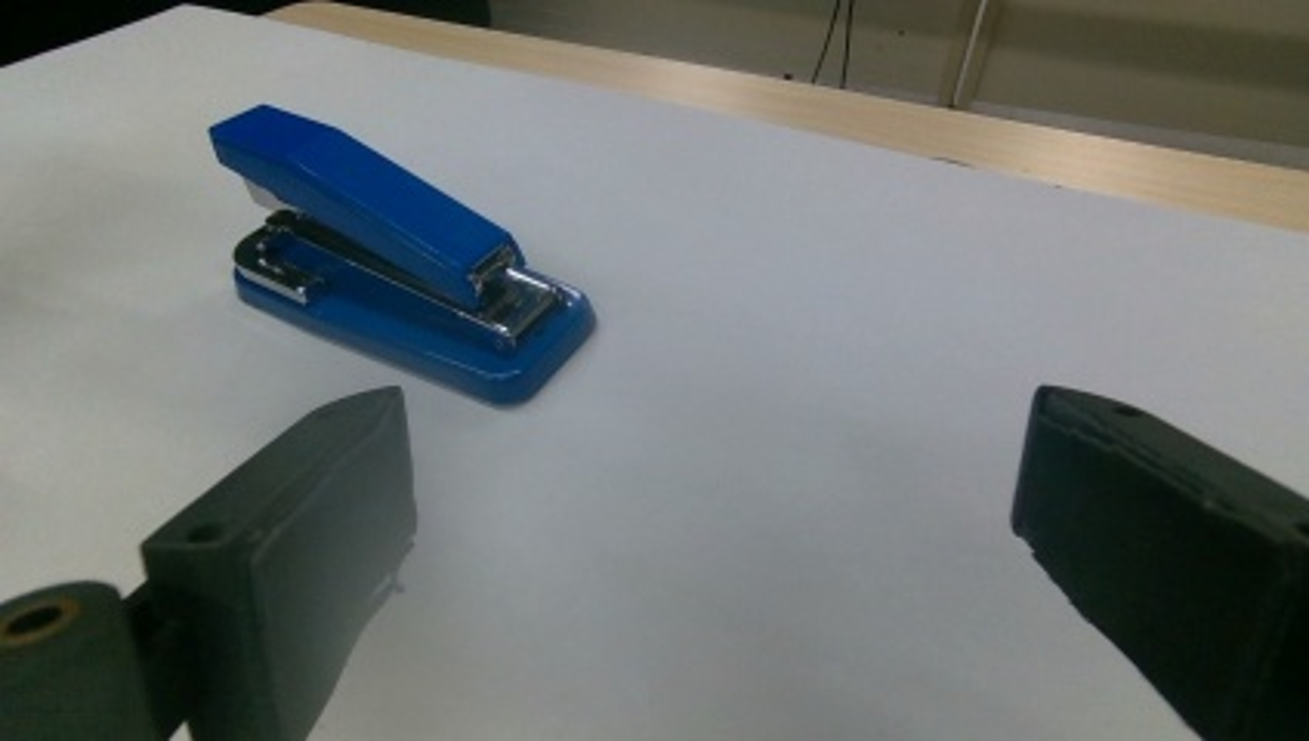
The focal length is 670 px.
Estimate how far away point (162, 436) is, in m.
0.198
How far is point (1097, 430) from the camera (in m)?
0.079
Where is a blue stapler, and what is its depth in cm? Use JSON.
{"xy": [375, 260], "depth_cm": 21.7}
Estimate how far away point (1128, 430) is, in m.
0.078
